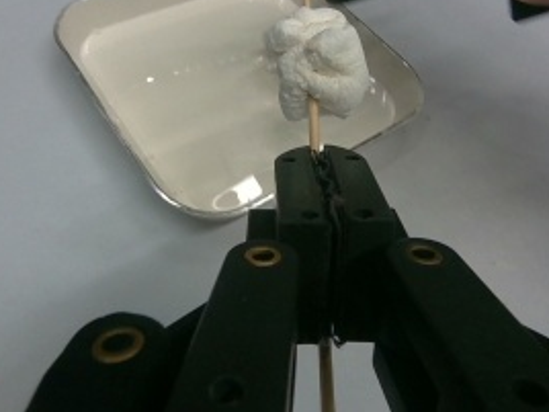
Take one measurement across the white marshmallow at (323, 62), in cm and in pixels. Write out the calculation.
Physical span ≈ 2.8 cm
Edges: (279, 73), (363, 53)
Span in pixels = √((363 - 279)² + (73 - 53)²) = 86 px
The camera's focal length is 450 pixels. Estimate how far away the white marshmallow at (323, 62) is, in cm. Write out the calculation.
Distance = focal length · physical span / span in pixels = 450 · 2.8 / 86 = 14.7 cm
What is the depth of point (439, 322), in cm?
5.8
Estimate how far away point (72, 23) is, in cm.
22.8
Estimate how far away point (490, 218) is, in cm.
21.7
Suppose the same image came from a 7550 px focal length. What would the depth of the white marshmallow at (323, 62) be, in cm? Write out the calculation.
Distance = focal length · physical span / span in pixels = 7550 · 2.8 / 86 = 245.8 cm
